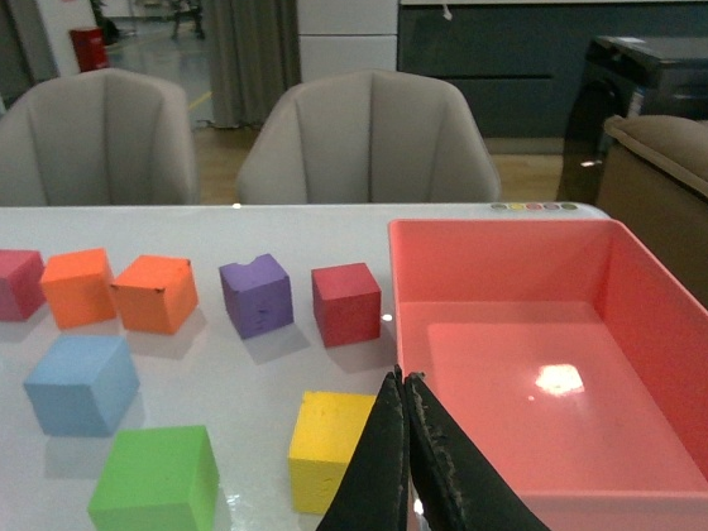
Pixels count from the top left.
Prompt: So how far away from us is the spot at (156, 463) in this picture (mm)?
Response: 322mm

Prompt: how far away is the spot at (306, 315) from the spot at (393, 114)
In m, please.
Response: 0.557m

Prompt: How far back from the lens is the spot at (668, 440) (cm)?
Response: 41.2cm

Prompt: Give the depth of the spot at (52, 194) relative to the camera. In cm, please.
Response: 103.1cm

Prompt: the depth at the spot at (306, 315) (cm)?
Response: 56.8cm

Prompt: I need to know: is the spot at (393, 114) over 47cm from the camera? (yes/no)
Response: yes

